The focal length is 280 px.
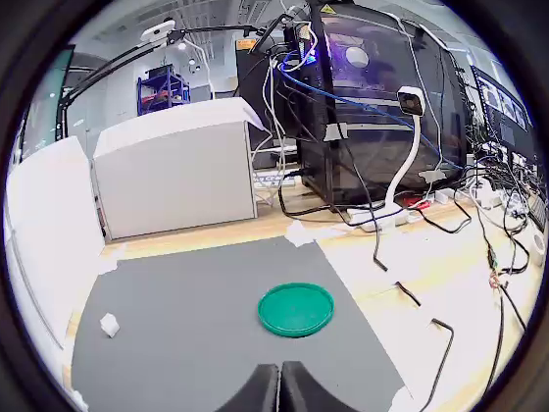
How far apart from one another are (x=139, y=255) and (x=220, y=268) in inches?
6.93

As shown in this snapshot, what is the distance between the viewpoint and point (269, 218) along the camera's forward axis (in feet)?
1.79

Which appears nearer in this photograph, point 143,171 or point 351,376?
point 351,376

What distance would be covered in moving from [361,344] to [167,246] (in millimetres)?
376

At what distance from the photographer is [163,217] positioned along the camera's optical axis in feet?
1.70

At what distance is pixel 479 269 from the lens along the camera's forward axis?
11.08 inches

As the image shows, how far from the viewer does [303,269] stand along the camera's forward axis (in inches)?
14.71

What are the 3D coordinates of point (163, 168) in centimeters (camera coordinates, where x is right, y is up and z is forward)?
(-20.9, 7.3, 48.1)

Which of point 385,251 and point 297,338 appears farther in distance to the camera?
point 385,251

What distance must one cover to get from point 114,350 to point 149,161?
1.187 feet

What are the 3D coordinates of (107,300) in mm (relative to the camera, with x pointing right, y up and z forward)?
(-258, -141, 316)

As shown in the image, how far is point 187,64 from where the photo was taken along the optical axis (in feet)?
14.38

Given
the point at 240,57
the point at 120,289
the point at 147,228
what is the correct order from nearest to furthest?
the point at 120,289 < the point at 147,228 < the point at 240,57

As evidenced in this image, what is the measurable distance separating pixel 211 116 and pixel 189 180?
12.8cm

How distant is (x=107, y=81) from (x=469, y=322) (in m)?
5.41

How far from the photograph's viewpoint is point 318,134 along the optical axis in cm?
52.1

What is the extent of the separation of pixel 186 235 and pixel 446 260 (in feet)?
1.53

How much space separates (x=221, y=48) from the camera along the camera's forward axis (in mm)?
4298

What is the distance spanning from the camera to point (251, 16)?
356.6cm

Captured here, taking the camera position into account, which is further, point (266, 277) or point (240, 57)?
point (240, 57)

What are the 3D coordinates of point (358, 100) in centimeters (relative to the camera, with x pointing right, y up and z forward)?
(15.7, 20.1, 46.3)

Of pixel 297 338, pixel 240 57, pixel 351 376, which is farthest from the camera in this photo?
pixel 240 57

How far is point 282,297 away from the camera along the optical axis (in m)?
0.31
